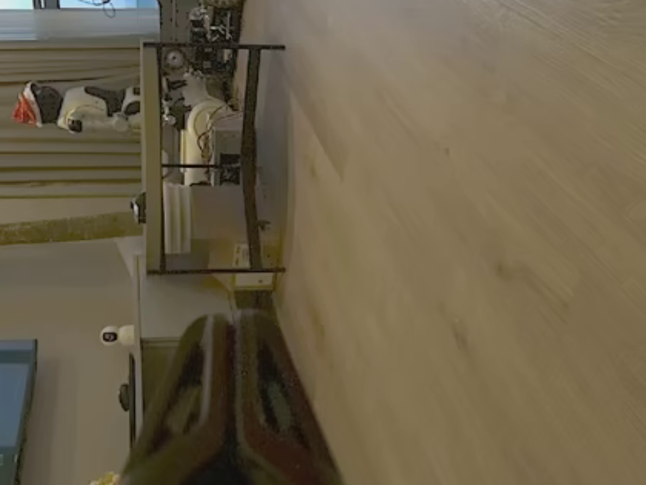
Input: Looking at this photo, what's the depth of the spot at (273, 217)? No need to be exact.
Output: ~2.8 meters
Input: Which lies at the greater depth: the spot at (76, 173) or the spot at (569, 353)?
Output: the spot at (76, 173)
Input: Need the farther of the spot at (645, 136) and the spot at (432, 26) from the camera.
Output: the spot at (432, 26)
